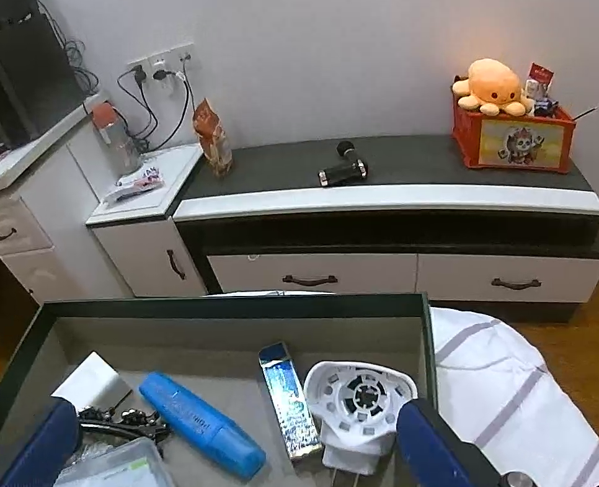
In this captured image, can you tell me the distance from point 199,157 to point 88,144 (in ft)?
1.198

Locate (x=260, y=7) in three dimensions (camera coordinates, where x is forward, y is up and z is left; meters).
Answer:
(0.937, 0.674, 0.080)

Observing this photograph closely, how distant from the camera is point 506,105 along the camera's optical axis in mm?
814

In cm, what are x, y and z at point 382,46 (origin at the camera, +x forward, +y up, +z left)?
(97.5, 56.1, -25.5)

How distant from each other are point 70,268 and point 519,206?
3.993ft

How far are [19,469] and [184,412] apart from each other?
16.1 centimetres

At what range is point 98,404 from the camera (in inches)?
8.47

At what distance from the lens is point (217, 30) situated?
0.990m

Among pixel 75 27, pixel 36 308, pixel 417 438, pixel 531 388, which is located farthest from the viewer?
pixel 36 308

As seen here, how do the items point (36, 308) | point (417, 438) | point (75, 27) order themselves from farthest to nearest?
point (36, 308)
point (75, 27)
point (417, 438)

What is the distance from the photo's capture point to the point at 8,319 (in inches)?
55.63

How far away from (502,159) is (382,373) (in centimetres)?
94.2

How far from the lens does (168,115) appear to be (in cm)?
118.1

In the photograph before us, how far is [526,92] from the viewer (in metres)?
0.898

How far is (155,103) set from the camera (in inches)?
45.32

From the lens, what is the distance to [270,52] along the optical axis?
3.368 ft

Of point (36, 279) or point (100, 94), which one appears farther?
point (100, 94)

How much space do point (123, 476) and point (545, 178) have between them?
43.02 inches

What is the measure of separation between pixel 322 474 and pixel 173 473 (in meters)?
0.090

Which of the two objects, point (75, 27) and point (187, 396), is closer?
point (187, 396)

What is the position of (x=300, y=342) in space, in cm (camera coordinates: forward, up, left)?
(23.0, -6.0, -0.1)

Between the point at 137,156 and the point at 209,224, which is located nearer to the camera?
the point at 209,224

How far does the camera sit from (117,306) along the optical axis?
240 millimetres
